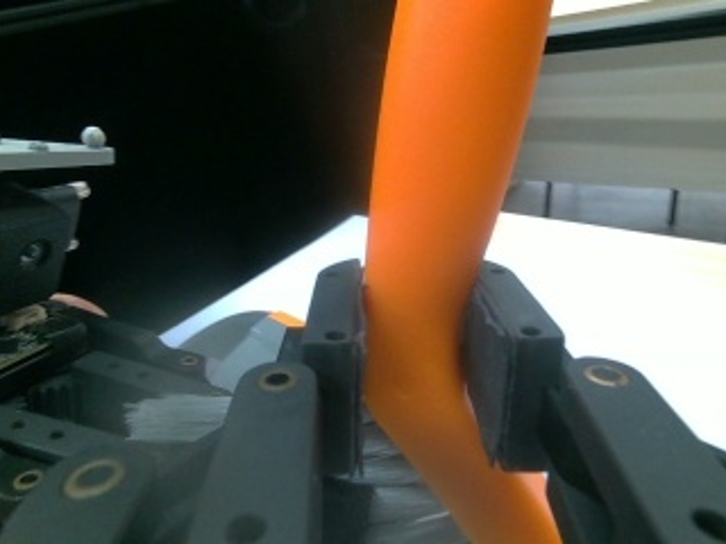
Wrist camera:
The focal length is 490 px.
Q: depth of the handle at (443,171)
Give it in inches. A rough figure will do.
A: 3
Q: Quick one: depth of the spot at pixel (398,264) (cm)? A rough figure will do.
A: 9
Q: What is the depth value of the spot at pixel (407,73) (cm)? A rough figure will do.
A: 8
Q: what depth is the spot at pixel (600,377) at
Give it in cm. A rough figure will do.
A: 7
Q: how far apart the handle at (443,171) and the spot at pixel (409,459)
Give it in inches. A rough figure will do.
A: 2
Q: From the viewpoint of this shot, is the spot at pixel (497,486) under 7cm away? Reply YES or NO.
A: NO
